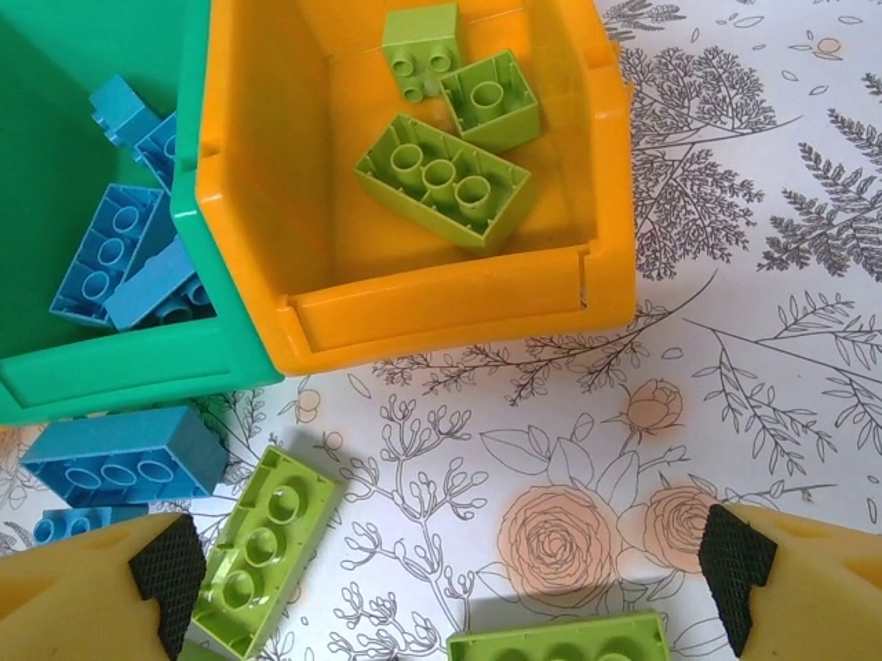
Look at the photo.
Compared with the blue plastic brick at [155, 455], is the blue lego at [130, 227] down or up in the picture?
up
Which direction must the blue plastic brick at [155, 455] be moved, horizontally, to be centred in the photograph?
right
